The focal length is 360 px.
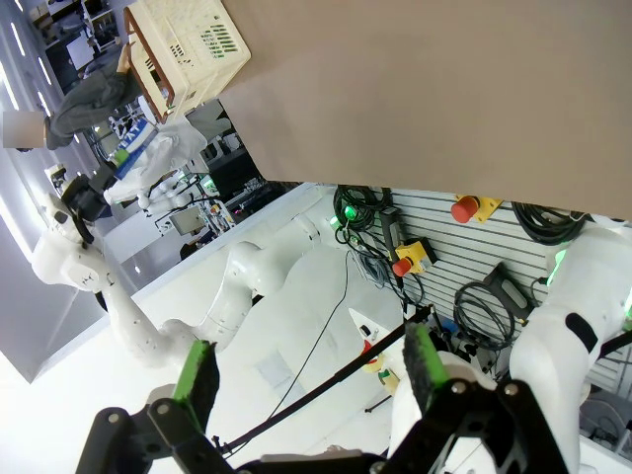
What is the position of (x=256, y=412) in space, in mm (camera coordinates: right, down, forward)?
(-383, 1140, 2198)

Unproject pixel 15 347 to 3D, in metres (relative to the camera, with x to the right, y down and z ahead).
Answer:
(-1.847, 0.641, 1.571)

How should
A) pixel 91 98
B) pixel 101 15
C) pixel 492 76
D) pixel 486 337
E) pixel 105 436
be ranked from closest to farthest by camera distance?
pixel 105 436
pixel 492 76
pixel 486 337
pixel 91 98
pixel 101 15

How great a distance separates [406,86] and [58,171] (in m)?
0.681

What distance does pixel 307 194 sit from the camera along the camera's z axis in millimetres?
2102

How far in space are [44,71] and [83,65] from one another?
3.342 ft

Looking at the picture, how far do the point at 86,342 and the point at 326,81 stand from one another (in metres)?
1.882

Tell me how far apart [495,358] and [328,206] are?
66.3 cm

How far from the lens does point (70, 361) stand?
1.631 meters

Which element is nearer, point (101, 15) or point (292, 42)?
point (292, 42)

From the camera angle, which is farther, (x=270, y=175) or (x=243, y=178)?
(x=243, y=178)

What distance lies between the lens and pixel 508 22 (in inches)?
10.12

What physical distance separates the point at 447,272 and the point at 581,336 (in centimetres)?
52.7

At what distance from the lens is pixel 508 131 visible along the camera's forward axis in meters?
0.342

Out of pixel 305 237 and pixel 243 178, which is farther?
pixel 243 178

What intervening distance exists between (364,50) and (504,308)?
2.055 feet

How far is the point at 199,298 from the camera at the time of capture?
188.6 centimetres

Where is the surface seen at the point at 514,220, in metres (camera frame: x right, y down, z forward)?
(0.363, -0.042, 0.565)

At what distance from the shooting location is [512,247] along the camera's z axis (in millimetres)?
608

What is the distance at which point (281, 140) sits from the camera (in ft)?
2.881

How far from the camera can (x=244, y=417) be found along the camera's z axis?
216.6 centimetres

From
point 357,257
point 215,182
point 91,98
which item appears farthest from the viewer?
point 215,182

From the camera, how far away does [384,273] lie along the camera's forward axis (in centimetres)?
109.7
